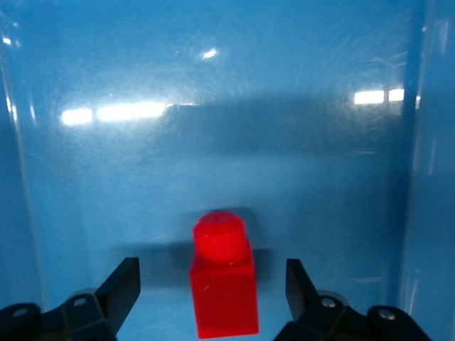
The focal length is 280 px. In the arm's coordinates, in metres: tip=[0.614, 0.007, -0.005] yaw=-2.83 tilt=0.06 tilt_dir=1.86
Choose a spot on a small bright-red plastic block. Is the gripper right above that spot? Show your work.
Small bright-red plastic block: at (224, 288)
Spot straight below the gripper: (212, 277)
Error right in the picture ≈ 0.008 m
Error up in the picture ≈ 0.012 m, ignoring height (the point only appears below the landing spot because of the viewpoint)
Picture right, in the arm's axes = (cos(yaw), sin(yaw)) = (cos(-2.83), sin(-2.83)) = (-0.952, -0.307)
Picture up, in the arm's axes = (-sin(yaw), cos(yaw)) = (0.307, -0.952)
Move = error right · picture right + error up · picture up = 0.008 · (-0.952, -0.307) + 0.012 · (0.307, -0.952) = (-0.004, -0.014) m
New position = tip + move = (0.614, 0.007) + (-0.004, -0.014) = (0.610, -0.007) m
Distance to move = √((-0.004)² + (-0.014)²) = 0.015 m
Lined up (within 0.02 m)? 0.015 < 0.02, so yes
